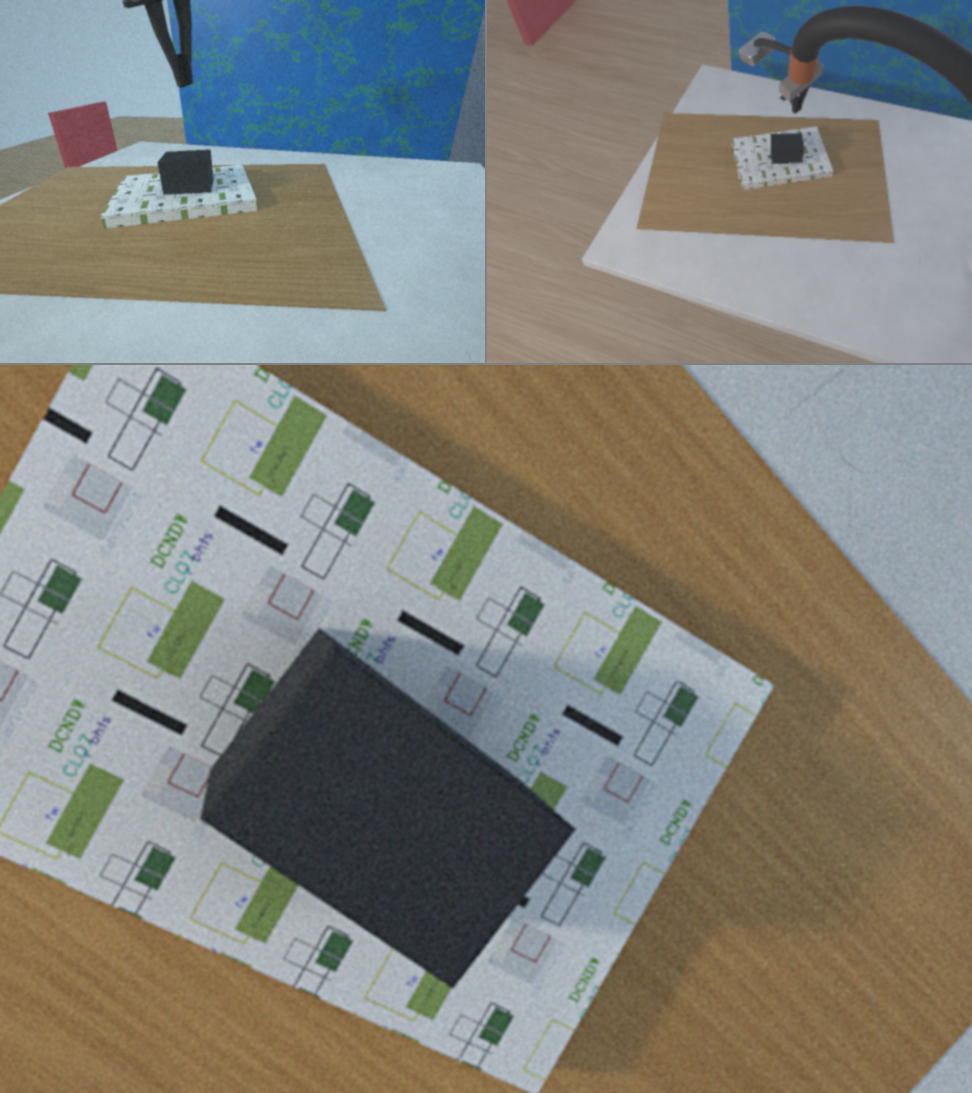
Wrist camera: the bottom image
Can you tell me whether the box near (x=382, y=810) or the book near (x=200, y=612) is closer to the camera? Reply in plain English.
The box sits closer.

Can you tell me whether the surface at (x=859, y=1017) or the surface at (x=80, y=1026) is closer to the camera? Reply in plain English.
The surface at (x=80, y=1026) sits closer.

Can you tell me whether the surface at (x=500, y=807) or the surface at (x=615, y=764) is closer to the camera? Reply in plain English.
The surface at (x=500, y=807) sits closer.

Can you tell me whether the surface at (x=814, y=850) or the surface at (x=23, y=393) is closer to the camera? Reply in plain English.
The surface at (x=23, y=393) sits closer.

